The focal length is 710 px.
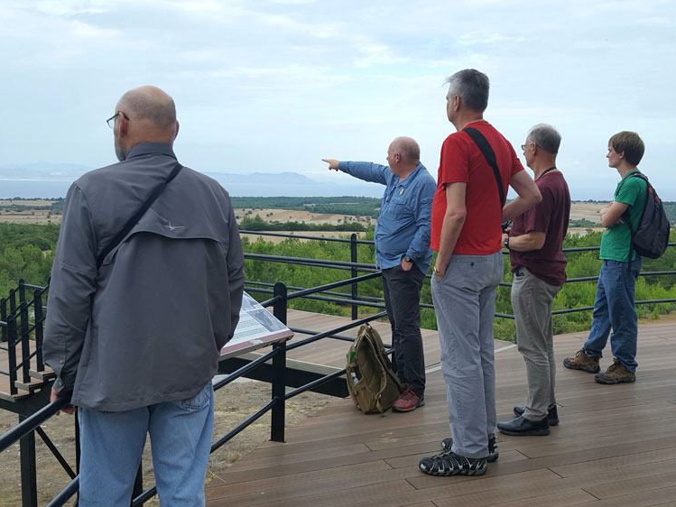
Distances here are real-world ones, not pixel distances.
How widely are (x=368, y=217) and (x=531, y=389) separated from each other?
54249mm

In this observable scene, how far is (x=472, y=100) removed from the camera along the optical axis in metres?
3.57

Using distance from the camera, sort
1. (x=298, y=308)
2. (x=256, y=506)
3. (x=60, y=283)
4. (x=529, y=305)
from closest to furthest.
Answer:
(x=60, y=283) → (x=256, y=506) → (x=529, y=305) → (x=298, y=308)

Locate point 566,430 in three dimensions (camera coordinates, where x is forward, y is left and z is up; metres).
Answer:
(4.58, -1.45, -1.13)

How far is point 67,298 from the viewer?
194cm

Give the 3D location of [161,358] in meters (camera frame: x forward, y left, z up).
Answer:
(2.03, 0.51, -0.31)

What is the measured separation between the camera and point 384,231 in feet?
16.1

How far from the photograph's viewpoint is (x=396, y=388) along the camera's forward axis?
5.01m

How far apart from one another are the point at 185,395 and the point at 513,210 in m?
2.40

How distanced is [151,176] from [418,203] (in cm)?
291

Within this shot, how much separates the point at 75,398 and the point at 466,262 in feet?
6.97

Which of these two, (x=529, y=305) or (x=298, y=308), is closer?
(x=529, y=305)

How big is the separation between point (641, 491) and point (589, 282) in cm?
1633

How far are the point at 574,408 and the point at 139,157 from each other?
398 centimetres

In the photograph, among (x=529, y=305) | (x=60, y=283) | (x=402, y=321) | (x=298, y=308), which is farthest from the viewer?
(x=298, y=308)

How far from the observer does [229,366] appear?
29.2 ft

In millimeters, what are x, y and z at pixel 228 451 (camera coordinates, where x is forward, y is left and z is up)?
(12260, 1904, -3452)

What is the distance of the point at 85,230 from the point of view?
193 cm

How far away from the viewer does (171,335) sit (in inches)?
80.2

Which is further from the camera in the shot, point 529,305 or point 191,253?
point 529,305

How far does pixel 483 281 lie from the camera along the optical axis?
3596 mm

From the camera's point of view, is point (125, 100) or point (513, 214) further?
point (513, 214)

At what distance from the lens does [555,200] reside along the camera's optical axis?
165 inches
